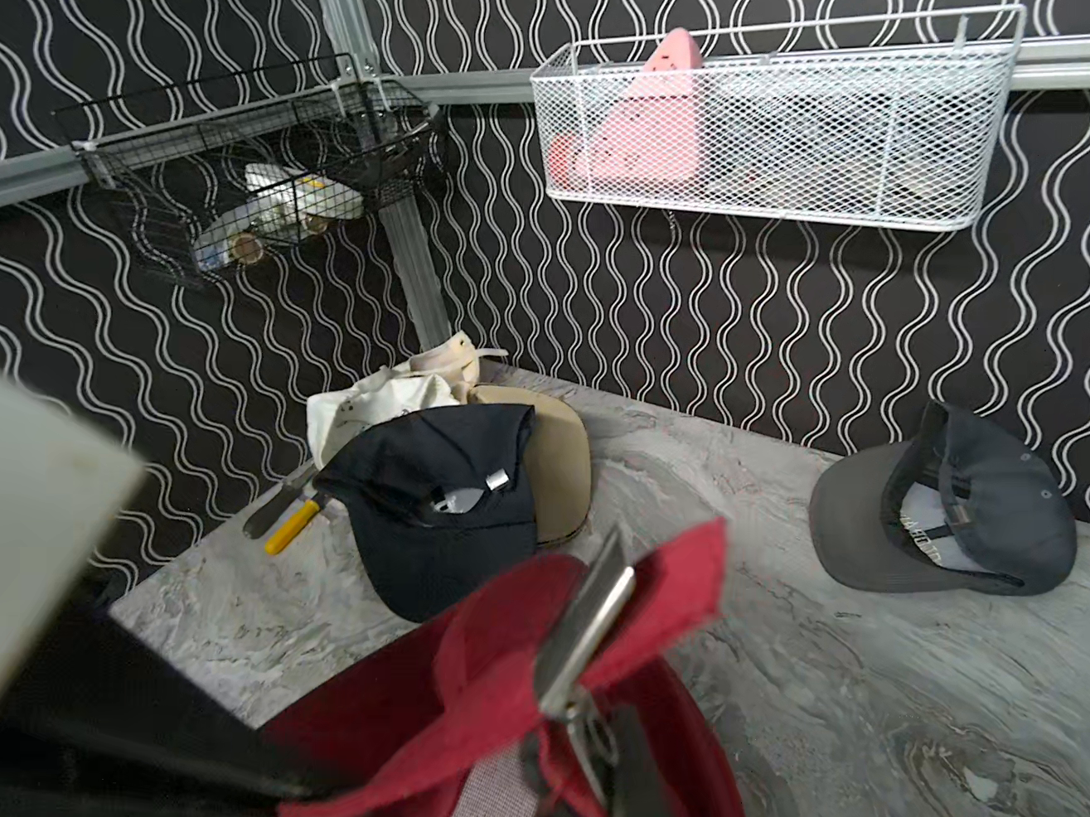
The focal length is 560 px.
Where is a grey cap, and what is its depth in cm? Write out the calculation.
Location: (1008, 519)
Opposite edges: (941, 589), (945, 405)
Size in pixels = sqrt((945 - 941)^2 + (589 - 405)^2) = 184 px
Actual size: about 19.0 cm
Distance = focal length * actual size / size in pixels = 560 * 19.0 / 184 = 57.8 cm
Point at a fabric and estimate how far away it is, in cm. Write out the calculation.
Location: (450, 449)
Opposite edges: (357, 547), (523, 452)
Size in pixels = sqrt((523 - 357)^2 + (547 - 452)^2) = 191 px
Actual size: about 18.5 cm
Distance = focal length * actual size / size in pixels = 560 * 18.5 / 191 = 54.2 cm
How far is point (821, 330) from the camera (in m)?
0.651
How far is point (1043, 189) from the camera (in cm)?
48.2
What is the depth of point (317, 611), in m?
0.586
